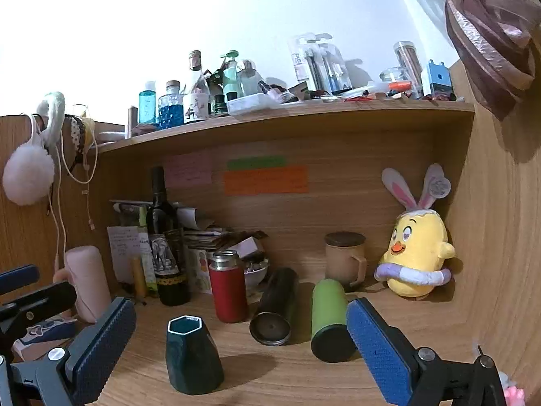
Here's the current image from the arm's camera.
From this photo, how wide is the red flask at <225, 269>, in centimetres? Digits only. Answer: 5.9
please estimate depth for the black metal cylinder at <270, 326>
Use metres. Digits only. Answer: 0.367
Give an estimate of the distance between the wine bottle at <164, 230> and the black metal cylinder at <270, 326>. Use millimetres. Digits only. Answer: 278
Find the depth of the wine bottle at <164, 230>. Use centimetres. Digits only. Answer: 49.2
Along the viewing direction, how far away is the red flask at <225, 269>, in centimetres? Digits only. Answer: 42.1
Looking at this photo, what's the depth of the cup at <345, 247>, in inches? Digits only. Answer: 18.9
